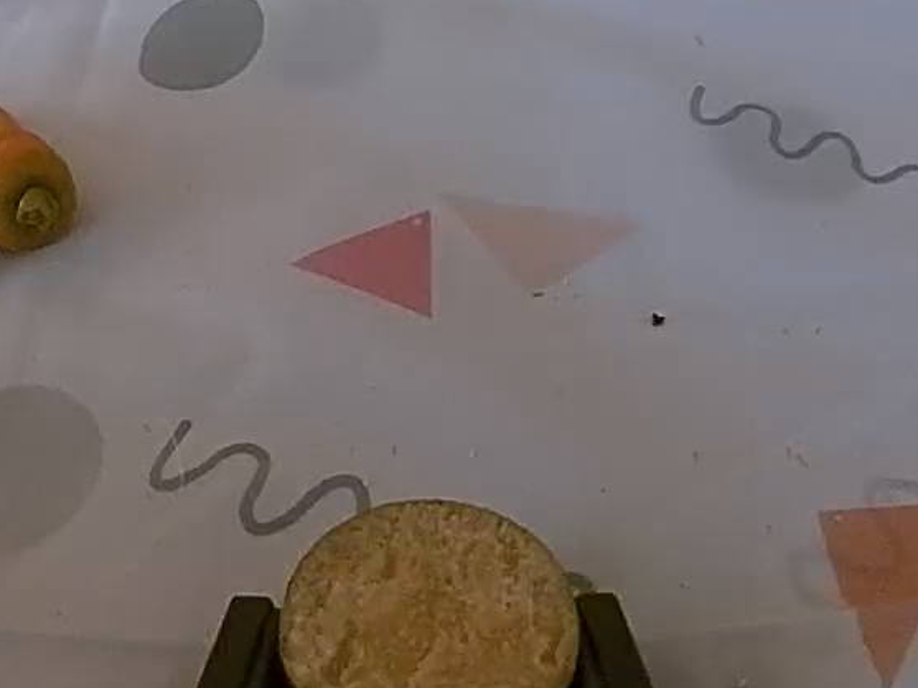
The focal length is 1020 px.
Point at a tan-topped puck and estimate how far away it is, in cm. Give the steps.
Position in the image: (427, 629)
Endpoints: (288, 680), (575, 612)
Span in pixels = sqrt((575 - 288)^2 + (680 - 612)^2) = 295 px
Actual span: about 3.1 cm
Depth = focal length * actual span / span in pixels = 1020 * 3.1 / 295 = 10.7 cm
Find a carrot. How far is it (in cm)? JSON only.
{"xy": [15, 190], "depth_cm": 17.2}
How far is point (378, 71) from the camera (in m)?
0.206
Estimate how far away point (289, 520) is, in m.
0.139
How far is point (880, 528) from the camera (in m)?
0.128
